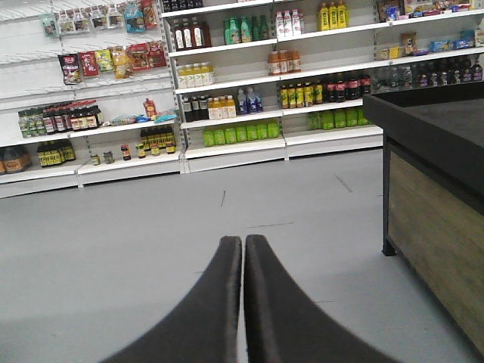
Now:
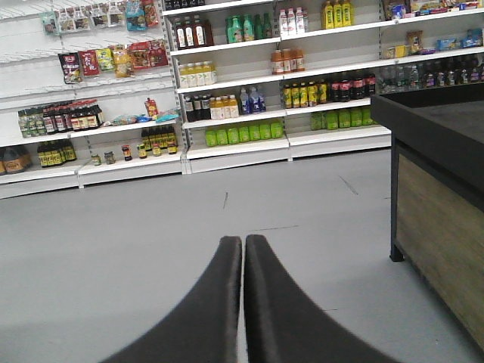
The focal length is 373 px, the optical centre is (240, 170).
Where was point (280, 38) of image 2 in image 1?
[277, 39]
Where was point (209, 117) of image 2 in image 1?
[207, 117]
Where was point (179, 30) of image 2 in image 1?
[177, 32]
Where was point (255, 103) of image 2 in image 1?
[253, 104]
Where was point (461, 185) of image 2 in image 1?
[447, 180]
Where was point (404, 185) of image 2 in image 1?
[396, 181]
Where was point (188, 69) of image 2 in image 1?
[186, 70]
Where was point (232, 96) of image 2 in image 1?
[230, 96]
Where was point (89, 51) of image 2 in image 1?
[89, 53]
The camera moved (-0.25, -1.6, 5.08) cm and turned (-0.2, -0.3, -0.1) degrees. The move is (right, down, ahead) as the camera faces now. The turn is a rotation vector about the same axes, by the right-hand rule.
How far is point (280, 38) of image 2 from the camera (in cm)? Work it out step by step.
Match in image 1: (277, 39)
Lens distortion: small
With the camera's turn undone = (277, 39) rotated by (0.2, 0.3, 0.1) degrees = (279, 38)
Parallax in x = 279 - 280 = -1 px, too small to triangulate
Depth by eye ~ 293.2 cm
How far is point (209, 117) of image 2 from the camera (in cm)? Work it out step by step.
Match in image 1: (207, 117)
Lens distortion: small
With the camera's turn undone = (207, 117) rotated by (0.2, 0.3, 0.1) degrees = (209, 116)
Parallax in y = 116 - 117 = -1 px, too small to triangulate
Depth by eye ~ 320.8 cm
